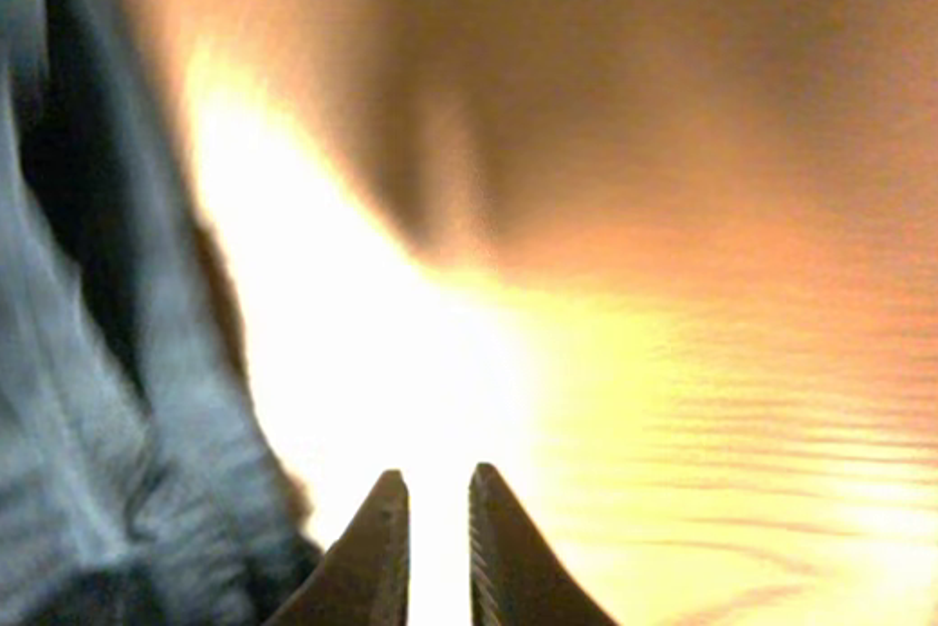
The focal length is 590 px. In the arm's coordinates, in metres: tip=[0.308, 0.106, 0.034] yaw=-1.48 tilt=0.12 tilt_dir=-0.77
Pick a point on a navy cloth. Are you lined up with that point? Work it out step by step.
Navy cloth: pixel (73, 478)
Where the gripper would land: (417, 372)
Offset right in the image ≈ -0.087 m
Offset up in the image ≈ -0.030 m
Image right, in the arm's axes = (cos(yaw), sin(yaw)) = (cos(-1.48), sin(-1.48)) = (0.091, -0.996)
Image up, in the arm's axes = (-sin(yaw), cos(yaw)) = (0.996, 0.091)
Move = offset right · image right + offset up · image up = -0.087 · (0.091, -0.996) + (-0.030) · (0.996, 0.091) = (-0.038, 0.084) m
New position = tip + move = (0.308, 0.106) + (-0.038, 0.084) = (0.270, 0.190) m
Length of the move = √((-0.038)² + 0.084²) = 0.092 m
Lined up (within 0.02 m)? 0.092 ≥ 0.02, so no
